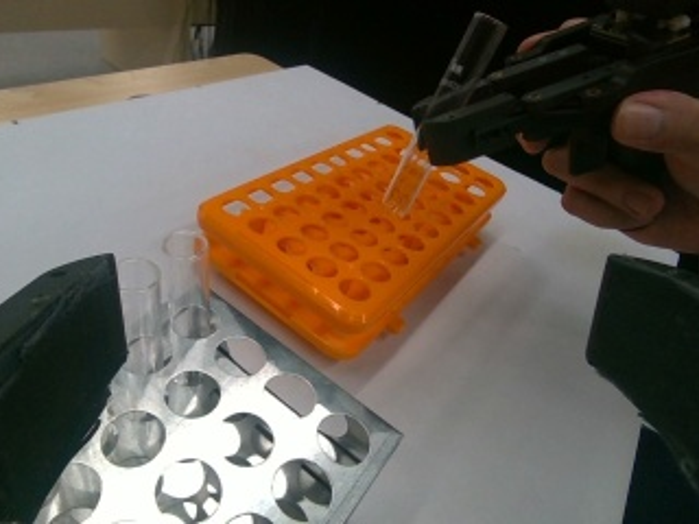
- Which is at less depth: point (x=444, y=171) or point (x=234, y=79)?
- point (x=444, y=171)
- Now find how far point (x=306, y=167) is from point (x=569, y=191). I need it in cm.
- approx. 17.1 centimeters
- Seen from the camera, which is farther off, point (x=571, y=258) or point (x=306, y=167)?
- point (x=571, y=258)
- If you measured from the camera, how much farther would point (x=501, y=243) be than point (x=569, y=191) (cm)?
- approx. 15.2 centimeters
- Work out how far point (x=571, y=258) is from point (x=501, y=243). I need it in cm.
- approx. 6.7 centimeters
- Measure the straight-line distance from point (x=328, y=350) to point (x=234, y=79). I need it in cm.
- approx. 41.8 centimeters
